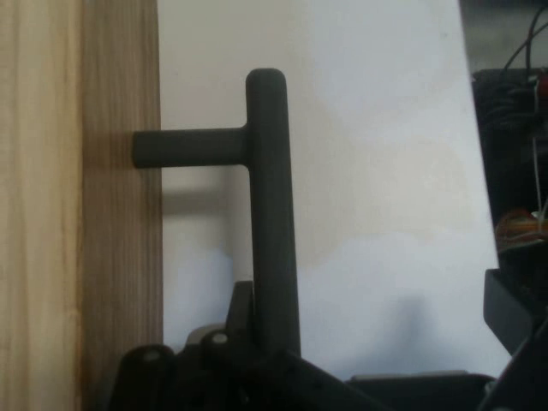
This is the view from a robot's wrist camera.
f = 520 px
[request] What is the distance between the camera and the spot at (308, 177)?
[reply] About 0.250 m from the camera.
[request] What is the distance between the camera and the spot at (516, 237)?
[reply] About 0.552 m from the camera.
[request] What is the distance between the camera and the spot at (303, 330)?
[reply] About 0.239 m from the camera.
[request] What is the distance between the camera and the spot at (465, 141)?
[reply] About 0.254 m from the camera.
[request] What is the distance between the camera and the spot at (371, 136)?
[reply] About 0.253 m from the camera.
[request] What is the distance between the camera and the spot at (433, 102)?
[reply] About 0.256 m from the camera.
